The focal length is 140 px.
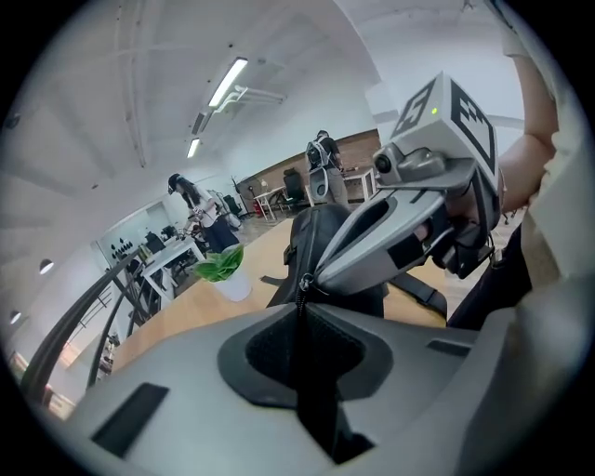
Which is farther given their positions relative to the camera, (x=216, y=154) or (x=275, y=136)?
(x=216, y=154)

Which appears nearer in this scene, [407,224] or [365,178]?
[407,224]

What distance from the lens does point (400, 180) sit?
96 mm

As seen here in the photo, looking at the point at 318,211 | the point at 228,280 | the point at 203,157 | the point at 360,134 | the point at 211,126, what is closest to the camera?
the point at 318,211

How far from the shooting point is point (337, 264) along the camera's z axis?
93mm

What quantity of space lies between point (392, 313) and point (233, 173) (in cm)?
558.8

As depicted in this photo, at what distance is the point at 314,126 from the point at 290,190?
157.4 cm

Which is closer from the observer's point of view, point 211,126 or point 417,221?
point 417,221

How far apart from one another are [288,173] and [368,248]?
3756 millimetres

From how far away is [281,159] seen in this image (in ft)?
10.913

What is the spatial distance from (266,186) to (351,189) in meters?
2.246

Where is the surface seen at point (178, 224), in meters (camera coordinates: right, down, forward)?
(-4.500, -0.456, 4.308)

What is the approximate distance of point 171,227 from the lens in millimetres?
4220

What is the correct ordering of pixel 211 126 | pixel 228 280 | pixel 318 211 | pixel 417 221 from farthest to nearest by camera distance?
pixel 211 126, pixel 228 280, pixel 318 211, pixel 417 221

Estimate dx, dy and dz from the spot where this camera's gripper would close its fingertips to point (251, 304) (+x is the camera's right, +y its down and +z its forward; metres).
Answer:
(-0.134, 0.129, 0.237)

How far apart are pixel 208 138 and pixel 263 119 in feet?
6.243

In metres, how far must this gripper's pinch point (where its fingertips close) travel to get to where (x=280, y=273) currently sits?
0.329

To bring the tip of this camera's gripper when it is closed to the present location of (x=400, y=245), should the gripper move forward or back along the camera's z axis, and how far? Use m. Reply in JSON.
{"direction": "back", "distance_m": 0.040}

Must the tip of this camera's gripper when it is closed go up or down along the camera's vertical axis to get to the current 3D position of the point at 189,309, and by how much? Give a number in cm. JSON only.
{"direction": "down", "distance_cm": 20.3}

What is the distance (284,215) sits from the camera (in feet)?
12.410

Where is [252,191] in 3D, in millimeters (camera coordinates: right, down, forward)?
(-1570, -1529, 4550)

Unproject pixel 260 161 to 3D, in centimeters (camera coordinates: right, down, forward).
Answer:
(-107.8, -216.2, 367.3)

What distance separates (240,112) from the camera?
2.790 m

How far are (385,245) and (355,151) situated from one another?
9.897ft

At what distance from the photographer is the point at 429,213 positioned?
0.193 ft

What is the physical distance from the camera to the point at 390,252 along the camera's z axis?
0.073m

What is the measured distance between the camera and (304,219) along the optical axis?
261mm
